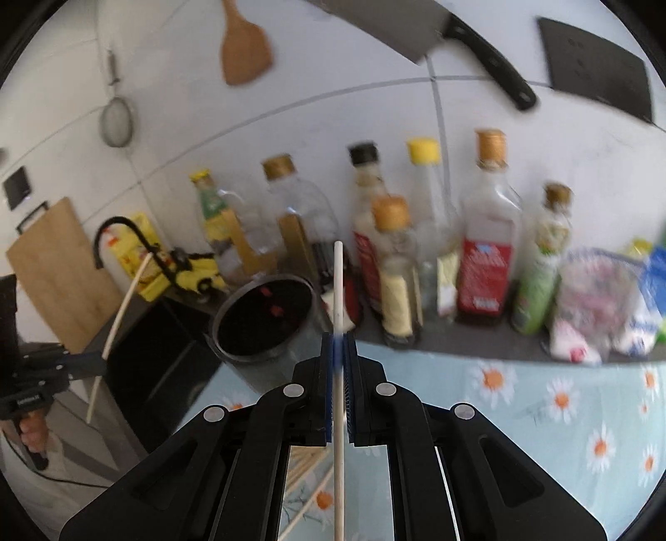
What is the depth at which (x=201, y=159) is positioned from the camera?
1.372 feet

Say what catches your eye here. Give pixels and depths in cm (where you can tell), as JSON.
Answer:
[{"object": "cleaver", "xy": [416, 33]}, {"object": "holder", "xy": [262, 320], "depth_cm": 26.7}]

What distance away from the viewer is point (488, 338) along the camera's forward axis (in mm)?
298

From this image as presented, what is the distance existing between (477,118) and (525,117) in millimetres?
59

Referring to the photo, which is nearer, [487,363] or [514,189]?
[514,189]

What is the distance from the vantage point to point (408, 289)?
0.886ft

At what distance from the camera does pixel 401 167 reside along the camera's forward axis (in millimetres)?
288

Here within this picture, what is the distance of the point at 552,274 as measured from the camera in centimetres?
21.6

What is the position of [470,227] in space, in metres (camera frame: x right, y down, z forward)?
(0.149, -0.053, 0.246)

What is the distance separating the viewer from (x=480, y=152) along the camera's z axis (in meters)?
0.20

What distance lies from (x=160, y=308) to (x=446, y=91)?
2.649ft

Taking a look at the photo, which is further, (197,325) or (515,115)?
(197,325)

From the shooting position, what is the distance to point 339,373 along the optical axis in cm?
11.0

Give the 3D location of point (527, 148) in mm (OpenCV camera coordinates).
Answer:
(216, -142, 196)

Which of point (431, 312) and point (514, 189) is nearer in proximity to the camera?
point (514, 189)

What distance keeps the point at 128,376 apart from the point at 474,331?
2.748 ft

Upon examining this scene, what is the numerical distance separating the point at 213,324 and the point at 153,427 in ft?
1.94

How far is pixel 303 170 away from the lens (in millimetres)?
352
